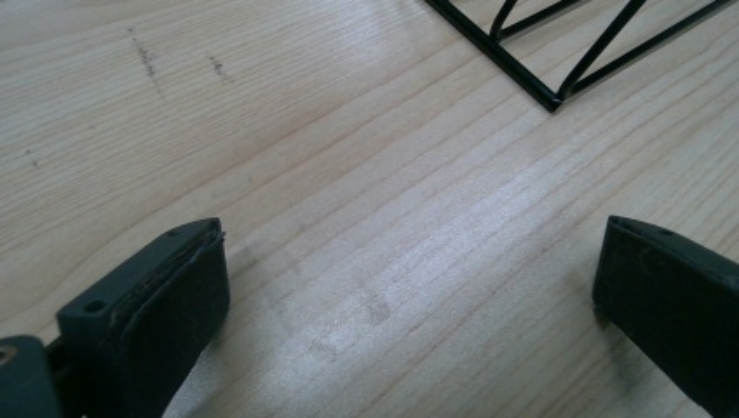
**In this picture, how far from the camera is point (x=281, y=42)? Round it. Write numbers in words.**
Fourteen centimetres.

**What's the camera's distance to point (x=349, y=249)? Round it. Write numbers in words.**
Eleven centimetres.

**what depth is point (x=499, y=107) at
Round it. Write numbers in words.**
Thirteen centimetres.

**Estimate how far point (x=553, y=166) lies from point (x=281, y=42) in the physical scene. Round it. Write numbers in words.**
Ten centimetres.

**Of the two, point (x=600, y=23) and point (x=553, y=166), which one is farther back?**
Point (x=600, y=23).

